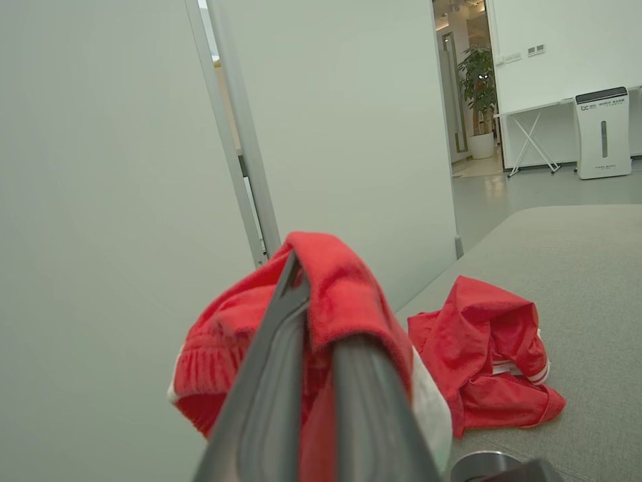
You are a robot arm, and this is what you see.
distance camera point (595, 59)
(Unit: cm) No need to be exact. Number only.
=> 287
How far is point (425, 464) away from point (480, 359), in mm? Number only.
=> 438
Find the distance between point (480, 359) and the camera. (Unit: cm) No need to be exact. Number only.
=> 43
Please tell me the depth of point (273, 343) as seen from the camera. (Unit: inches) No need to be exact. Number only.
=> 3
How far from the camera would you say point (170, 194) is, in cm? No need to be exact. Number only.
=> 60
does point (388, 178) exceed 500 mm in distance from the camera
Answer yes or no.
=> yes
